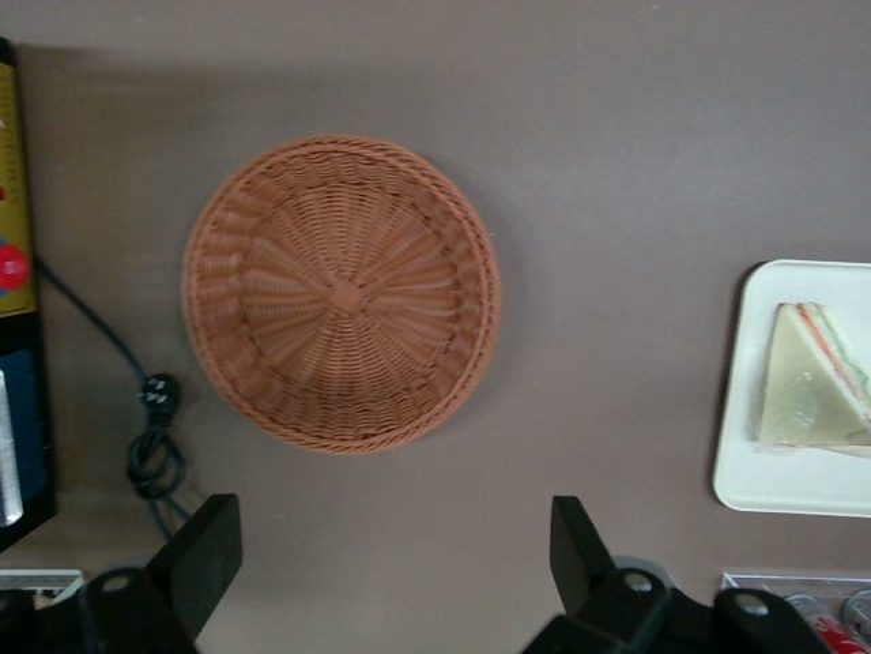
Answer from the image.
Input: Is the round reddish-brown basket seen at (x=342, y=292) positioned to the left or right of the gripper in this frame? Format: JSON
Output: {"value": "left"}
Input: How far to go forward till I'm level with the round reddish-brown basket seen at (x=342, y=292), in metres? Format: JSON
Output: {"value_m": 0.370}
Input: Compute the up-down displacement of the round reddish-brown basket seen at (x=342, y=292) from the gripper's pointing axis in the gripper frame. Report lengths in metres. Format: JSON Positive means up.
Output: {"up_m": 0.033}
